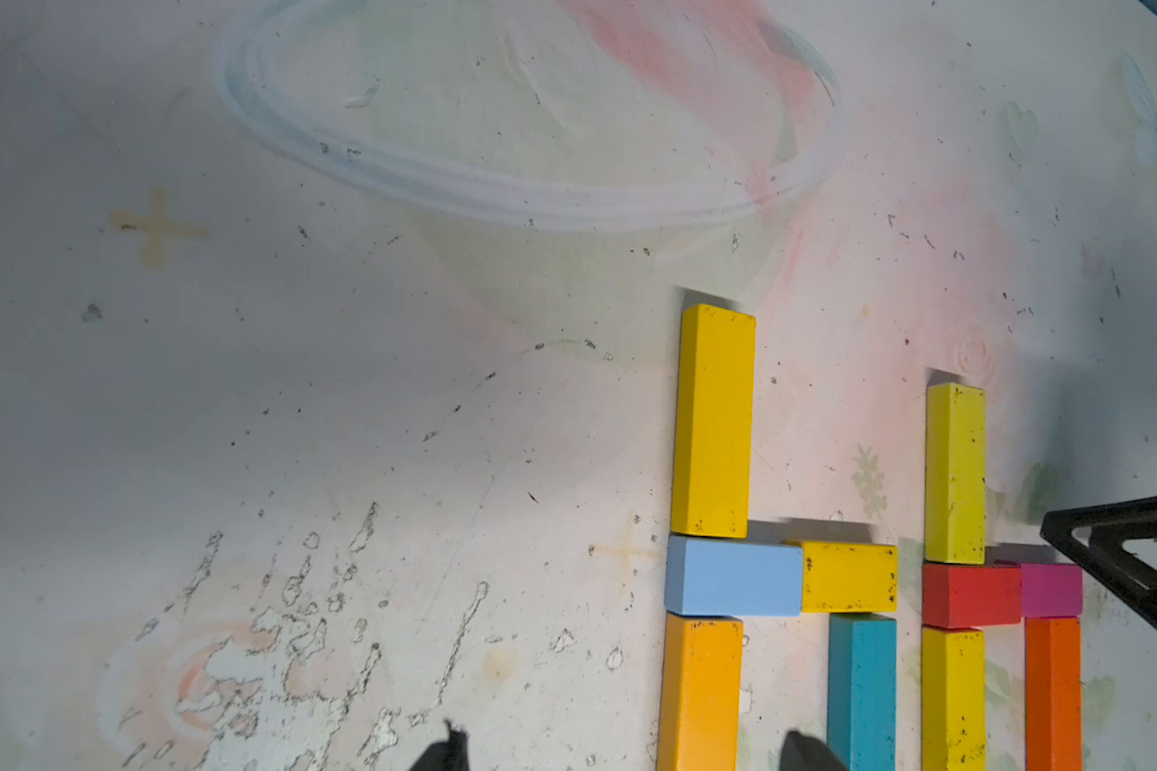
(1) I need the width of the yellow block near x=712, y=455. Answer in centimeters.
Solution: 3.2 centimeters.
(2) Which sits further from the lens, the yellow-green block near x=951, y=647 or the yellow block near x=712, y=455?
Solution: The yellow-green block.
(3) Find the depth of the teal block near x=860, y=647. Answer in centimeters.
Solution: 24.8 centimeters.
